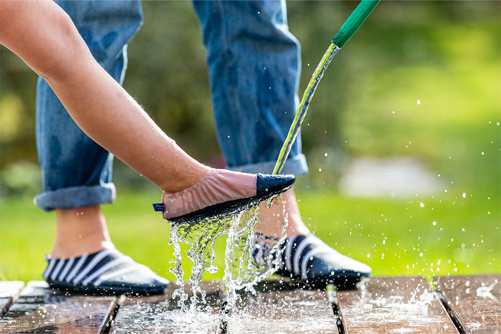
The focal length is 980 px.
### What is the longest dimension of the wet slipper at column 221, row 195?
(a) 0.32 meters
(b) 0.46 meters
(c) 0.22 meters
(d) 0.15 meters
c

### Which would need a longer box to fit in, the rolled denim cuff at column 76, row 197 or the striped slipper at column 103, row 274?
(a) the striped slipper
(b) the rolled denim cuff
a

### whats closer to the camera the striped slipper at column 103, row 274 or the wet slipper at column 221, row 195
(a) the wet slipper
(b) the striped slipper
a

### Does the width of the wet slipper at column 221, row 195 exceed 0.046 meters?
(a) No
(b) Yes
b

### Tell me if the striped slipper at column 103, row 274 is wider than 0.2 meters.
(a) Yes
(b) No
b

